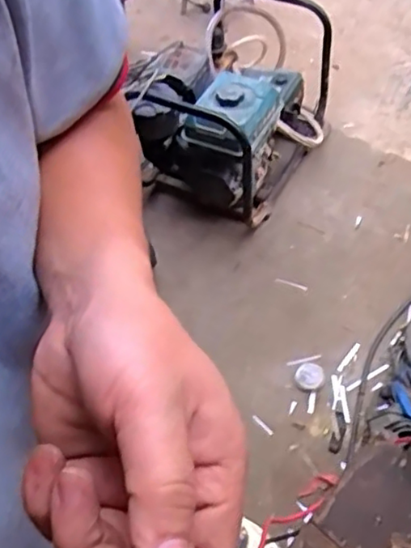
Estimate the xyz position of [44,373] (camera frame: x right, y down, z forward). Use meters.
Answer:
(-0.064, 0.039, 0.252)

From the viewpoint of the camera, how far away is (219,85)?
1372mm

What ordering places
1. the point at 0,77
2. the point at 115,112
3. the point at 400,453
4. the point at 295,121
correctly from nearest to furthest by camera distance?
1. the point at 0,77
2. the point at 115,112
3. the point at 400,453
4. the point at 295,121

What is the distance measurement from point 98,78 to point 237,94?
1078 mm

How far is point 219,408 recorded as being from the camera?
9.04 inches

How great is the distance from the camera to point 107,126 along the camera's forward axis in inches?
13.88

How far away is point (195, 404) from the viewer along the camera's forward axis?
22.2 cm

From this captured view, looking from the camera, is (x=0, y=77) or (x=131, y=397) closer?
(x=131, y=397)

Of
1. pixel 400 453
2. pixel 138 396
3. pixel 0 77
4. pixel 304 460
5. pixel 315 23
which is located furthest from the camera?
pixel 315 23

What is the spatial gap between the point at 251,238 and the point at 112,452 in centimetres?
132.8

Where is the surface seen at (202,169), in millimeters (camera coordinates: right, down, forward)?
(-6, -242, 1419)

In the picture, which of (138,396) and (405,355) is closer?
(138,396)

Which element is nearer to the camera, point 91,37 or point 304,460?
point 91,37

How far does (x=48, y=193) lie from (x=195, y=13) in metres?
1.860

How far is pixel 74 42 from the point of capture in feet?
1.012

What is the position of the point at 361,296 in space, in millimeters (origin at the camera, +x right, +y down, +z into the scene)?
(371, 53, 1468)

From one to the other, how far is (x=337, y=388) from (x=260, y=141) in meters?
0.577

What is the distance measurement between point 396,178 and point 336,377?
605 mm

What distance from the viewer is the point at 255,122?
1378 mm

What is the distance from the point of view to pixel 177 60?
1388 mm

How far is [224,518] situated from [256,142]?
1251mm

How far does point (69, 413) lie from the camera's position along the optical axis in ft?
0.808

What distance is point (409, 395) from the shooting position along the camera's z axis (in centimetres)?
126.6
